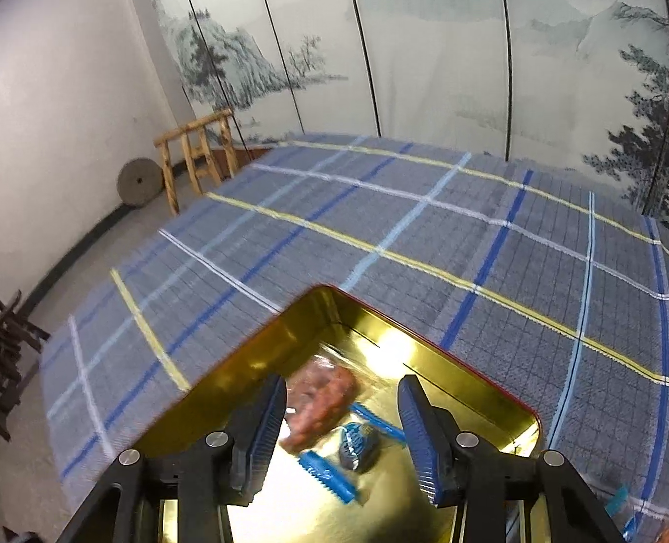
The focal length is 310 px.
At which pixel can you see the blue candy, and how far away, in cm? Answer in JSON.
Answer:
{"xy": [359, 444], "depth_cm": 15.0}

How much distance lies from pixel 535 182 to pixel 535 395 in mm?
320

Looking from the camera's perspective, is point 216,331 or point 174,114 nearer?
point 216,331

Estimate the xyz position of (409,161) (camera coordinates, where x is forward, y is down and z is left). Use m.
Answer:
(0.440, -0.171, -0.114)

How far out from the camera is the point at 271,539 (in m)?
0.130

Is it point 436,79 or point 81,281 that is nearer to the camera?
point 436,79

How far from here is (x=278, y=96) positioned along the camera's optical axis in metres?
1.321

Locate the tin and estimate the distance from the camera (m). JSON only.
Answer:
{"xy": [250, 348], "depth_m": 0.189}

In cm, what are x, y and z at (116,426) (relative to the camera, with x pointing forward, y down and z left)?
(20.4, 13.9, 20.8)

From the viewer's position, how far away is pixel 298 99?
1.263m

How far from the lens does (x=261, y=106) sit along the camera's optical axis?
1.434 m

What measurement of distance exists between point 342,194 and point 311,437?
30.8 centimetres

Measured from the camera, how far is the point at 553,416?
149 millimetres

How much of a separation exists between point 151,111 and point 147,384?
3067 millimetres

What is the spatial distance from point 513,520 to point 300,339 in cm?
19.3

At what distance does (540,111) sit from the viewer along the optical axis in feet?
2.116

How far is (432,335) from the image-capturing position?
219 mm

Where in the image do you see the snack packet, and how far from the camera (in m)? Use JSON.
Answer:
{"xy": [322, 405], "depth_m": 0.178}

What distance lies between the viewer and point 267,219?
390 mm

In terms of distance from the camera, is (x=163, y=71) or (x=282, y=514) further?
(x=163, y=71)
